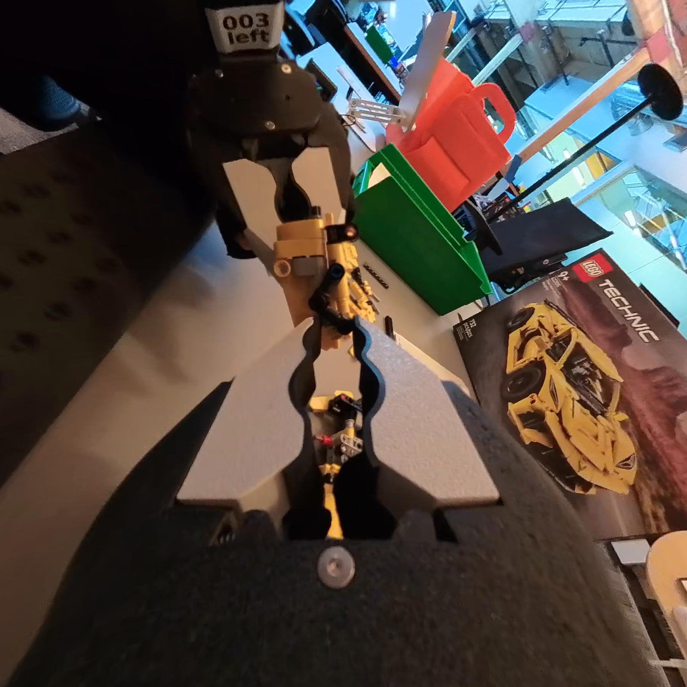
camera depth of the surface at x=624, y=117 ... 222.2 cm
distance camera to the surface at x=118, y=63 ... 23.7 cm
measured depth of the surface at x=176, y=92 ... 25.1 cm
